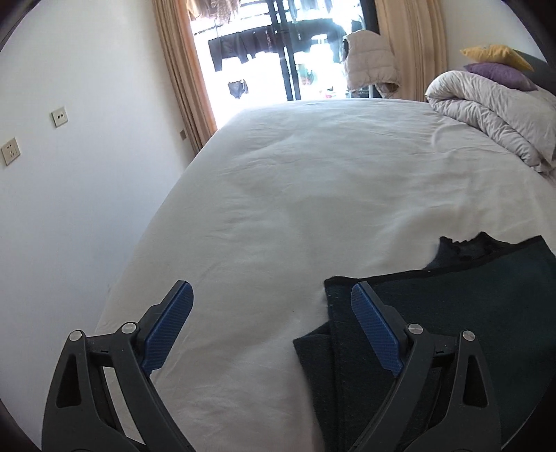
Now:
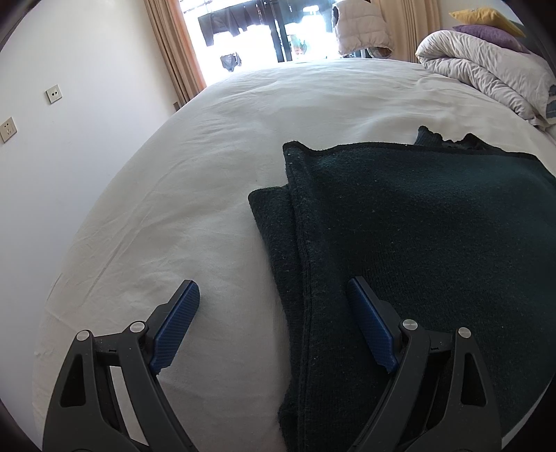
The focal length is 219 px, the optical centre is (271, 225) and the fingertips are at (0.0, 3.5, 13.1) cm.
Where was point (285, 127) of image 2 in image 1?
[313, 230]
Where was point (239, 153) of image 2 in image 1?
[271, 268]
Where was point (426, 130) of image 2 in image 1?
[447, 241]
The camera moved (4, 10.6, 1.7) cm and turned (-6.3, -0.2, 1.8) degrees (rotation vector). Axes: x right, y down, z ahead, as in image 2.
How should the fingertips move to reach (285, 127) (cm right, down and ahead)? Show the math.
Same point in image 1: (313, 230)
Lens distortion: too large to triangulate
Depth ≈ 27.8 cm
Right of the camera ≈ 1.9 cm
Down from the camera ≈ -13.4 cm
From the fingertips = (right, down, depth) − fingertips = (1.9, -13.4, 27.8) − (0.0, 3.5, 13.1) = (1.9, -16.9, 14.7) cm
Between the fingers? no
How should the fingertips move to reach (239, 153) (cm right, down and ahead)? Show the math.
Same point in image 1: (271, 268)
Lens distortion: small
With the camera's turn undone = (271, 268) rotated by (6.3, 0.2, -1.8) degrees = (273, 243)
Shift in y = 243 − 153 = 90 px
Pixels from centre = 243 − 225 = 18 px
Depth = (focal length × move down − pixels from centre × move ahead) ÷ shift = (219 × 10.6 − 18 × 1.7) ÷ 90 = (2321.4 − 30.6) ÷ 90 = 2290.8 ÷ 90 = 25.5 cm
Right of the camera ≈ -3.8 cm
Down from the camera ≈ -8.7 cm
From the fingertips = (right, down, depth) − fingertips = (-3.8, -8.7, 25.5) − (0.0, 3.5, 13.1) = (-3.8, -12.2, 12.4) cm
Between the fingers? no
